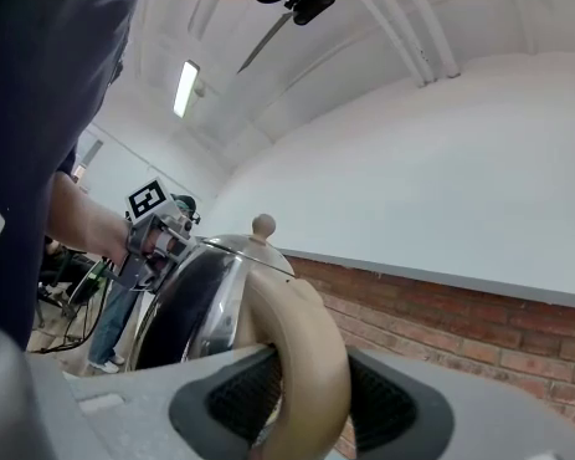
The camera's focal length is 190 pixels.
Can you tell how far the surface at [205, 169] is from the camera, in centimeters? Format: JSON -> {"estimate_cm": 342}
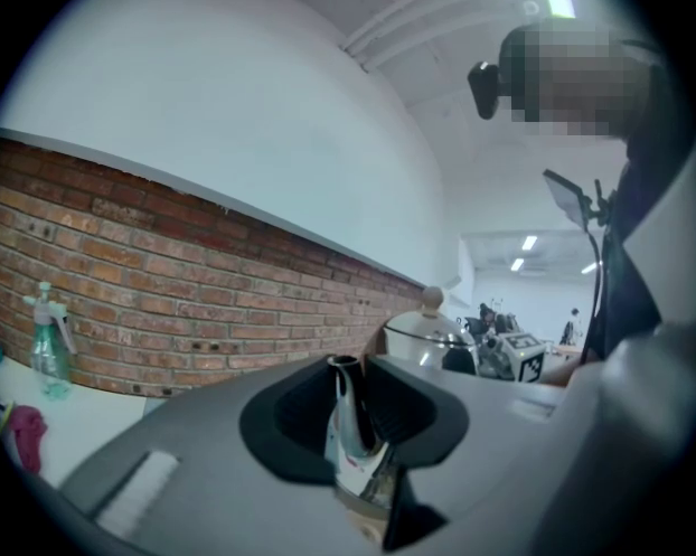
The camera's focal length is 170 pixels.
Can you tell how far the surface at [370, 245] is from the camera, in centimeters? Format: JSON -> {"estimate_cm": 79}
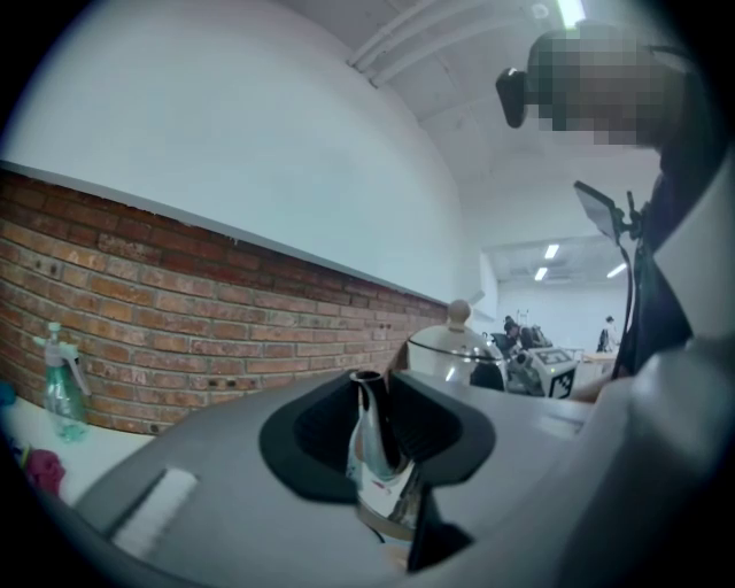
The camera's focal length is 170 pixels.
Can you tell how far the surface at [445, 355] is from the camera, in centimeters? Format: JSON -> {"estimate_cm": 12}
